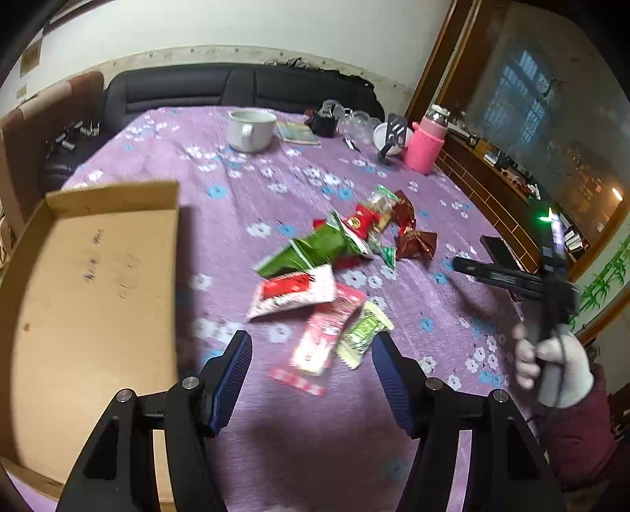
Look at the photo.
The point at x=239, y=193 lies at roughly 29.3 cm from the camera.
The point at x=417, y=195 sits 43.9 cm from the camera.
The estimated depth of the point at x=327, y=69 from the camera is 122.5 cm.
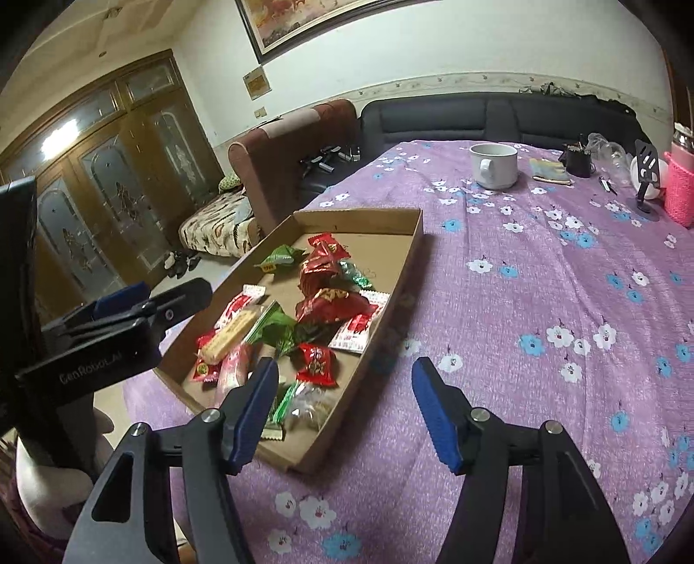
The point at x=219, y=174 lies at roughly 290.4 cm from the camera.
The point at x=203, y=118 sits 241.1 cm from the camera.
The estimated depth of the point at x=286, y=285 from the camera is 32.0 cm.
